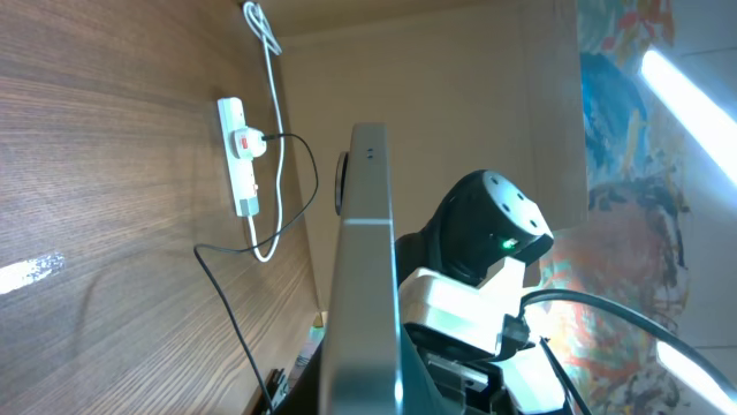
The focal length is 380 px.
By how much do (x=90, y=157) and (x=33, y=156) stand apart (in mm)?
55

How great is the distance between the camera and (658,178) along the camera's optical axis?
229.7 centimetres

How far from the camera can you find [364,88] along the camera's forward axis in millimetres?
978

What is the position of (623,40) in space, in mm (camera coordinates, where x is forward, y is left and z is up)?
(2155, -1485, 978)

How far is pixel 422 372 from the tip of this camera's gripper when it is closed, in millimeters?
29

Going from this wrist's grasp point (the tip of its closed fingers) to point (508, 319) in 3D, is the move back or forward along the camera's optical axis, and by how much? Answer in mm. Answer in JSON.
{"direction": "forward", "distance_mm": 69}

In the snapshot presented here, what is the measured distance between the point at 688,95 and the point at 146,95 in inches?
96.81

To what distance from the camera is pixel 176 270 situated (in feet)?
1.512

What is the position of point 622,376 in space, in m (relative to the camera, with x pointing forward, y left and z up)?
(2.621, -1.797, -1.190)

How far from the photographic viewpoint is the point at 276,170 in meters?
0.872

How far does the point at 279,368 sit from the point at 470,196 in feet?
2.161

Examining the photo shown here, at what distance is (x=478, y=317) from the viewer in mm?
159

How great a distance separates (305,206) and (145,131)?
0.625m

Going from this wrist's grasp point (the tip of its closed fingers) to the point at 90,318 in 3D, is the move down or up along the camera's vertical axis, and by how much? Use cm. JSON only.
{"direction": "down", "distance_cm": 6.5}

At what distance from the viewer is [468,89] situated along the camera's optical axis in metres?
0.968

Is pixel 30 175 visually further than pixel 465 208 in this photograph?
Yes

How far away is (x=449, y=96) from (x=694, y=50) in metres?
2.092

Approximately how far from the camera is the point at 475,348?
0.523 feet

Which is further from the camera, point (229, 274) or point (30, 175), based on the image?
point (229, 274)

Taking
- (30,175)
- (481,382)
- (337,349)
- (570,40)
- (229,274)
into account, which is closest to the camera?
(337,349)

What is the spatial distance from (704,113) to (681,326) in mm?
1468

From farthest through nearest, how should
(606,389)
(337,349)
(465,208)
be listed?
(606,389) > (465,208) > (337,349)

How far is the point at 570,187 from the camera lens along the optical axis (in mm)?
1007

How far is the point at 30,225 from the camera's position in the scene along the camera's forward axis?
0.942 ft

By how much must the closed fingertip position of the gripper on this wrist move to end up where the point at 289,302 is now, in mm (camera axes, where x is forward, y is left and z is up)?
(768, 183, -184)

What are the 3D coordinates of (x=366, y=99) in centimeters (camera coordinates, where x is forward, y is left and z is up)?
(98.5, 0.7, 28.7)

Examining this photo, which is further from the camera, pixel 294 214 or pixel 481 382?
pixel 294 214
